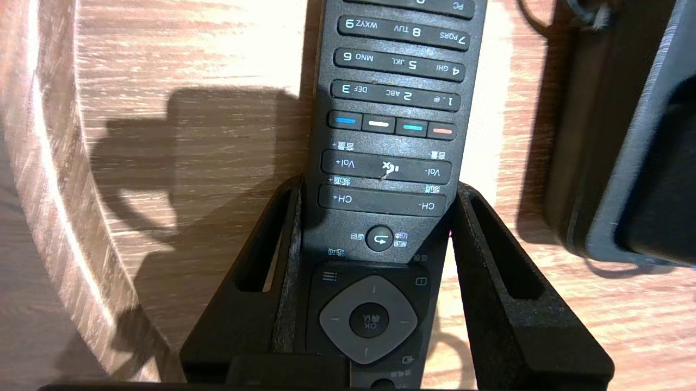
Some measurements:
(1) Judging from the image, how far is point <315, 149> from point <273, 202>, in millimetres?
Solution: About 18 mm apart.
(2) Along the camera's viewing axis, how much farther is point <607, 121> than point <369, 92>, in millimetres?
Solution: Point <607, 121> is farther by 23 mm.
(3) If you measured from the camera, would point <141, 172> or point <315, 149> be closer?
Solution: Point <315, 149> is closer.
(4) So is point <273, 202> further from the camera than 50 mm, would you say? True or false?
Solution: True
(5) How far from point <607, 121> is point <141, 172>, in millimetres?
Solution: It comes to 159 mm.
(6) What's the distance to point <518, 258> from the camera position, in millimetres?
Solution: Around 81 mm.
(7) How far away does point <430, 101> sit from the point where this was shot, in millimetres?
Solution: 95 mm, roughly.
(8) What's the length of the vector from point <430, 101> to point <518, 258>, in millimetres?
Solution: Roughly 45 mm.
